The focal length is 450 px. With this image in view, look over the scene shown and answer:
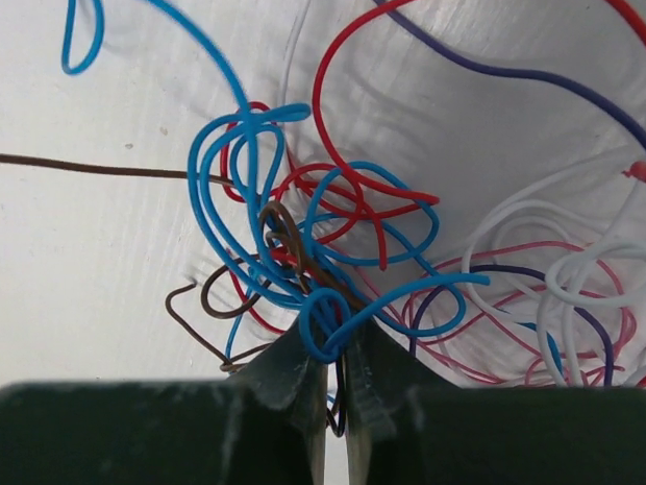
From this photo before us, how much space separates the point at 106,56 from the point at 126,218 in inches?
2.35

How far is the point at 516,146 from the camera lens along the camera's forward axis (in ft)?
0.36

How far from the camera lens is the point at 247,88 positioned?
12.6 centimetres

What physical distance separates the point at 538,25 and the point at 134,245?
0.509ft

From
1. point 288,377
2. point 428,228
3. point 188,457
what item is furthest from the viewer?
point 428,228

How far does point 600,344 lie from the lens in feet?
0.41

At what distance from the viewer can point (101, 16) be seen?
0.13m

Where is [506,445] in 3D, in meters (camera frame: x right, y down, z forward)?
(0.012, 0.014, 0.030)

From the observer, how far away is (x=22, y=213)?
0.19 metres

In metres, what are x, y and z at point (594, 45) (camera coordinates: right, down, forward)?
(0.057, -0.042, 0.092)

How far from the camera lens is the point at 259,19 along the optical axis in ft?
0.38

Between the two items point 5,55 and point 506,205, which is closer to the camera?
point 506,205

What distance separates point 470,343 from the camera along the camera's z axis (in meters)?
0.15

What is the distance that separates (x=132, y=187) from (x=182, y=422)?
14.7 centimetres

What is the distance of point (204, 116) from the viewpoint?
5.37 inches

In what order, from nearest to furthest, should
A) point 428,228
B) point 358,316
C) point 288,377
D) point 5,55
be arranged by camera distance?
point 288,377, point 358,316, point 428,228, point 5,55

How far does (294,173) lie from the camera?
13.3 centimetres

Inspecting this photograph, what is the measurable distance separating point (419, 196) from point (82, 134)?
118mm

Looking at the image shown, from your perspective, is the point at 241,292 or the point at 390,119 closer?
the point at 390,119

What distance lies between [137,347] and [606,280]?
0.20 meters

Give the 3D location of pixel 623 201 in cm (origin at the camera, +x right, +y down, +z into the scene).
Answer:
(7.3, -1.0, 10.6)

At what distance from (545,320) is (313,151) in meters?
0.08

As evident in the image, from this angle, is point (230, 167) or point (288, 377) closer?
point (288, 377)
